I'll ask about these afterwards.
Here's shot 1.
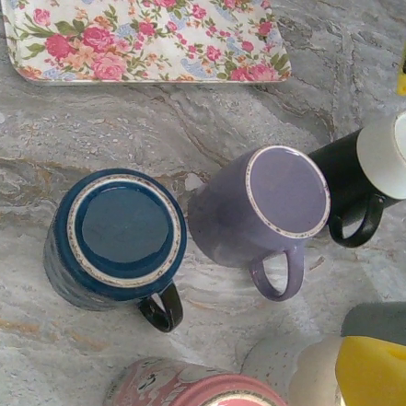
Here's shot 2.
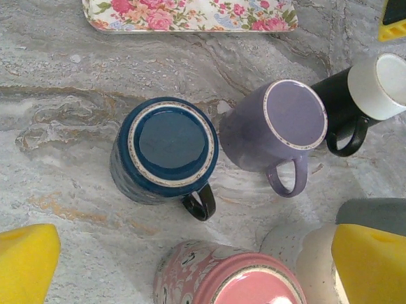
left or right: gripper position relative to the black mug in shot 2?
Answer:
left
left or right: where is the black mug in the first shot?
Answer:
right
